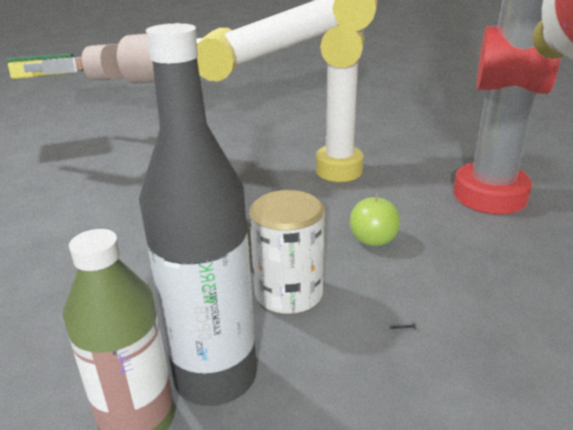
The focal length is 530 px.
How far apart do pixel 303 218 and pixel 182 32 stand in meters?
0.227

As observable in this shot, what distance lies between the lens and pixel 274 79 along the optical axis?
1259mm

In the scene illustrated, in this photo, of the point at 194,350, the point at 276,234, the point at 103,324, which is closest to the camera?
the point at 103,324

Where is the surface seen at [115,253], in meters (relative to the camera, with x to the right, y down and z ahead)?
(-0.114, 0.026, 0.355)

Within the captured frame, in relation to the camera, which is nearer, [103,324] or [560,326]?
[103,324]

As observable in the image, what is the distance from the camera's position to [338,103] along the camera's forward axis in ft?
2.450

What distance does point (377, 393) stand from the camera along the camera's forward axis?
0.458 metres

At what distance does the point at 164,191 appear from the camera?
1.167 ft

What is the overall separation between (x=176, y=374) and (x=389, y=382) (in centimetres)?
18.5

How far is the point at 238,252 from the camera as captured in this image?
39.2 cm

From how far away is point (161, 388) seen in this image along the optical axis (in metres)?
0.411

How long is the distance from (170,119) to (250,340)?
201 mm

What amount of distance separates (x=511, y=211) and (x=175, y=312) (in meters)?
0.494

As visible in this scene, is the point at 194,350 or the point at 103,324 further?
the point at 194,350

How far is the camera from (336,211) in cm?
72.4

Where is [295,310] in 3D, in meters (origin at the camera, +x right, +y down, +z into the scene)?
(0.009, 0.097, 0.541)

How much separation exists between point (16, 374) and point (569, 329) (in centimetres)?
52.8

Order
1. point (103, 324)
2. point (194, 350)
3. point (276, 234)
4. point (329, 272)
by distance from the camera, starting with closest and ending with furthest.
point (103, 324), point (194, 350), point (276, 234), point (329, 272)

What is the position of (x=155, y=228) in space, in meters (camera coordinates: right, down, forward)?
(-0.091, 0.010, 0.368)

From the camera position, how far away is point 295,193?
1.774 feet

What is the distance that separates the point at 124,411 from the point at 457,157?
0.664 m

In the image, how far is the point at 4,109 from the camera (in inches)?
43.78
